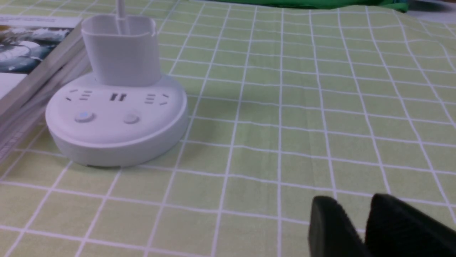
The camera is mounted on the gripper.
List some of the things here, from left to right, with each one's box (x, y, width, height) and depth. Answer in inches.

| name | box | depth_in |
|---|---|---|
| green fabric | [0, 0, 456, 257] | 14.6 |
| magazine | [0, 15, 84, 110] | 14.6 |
| white power strip | [46, 73, 142, 94] | 11.5 |

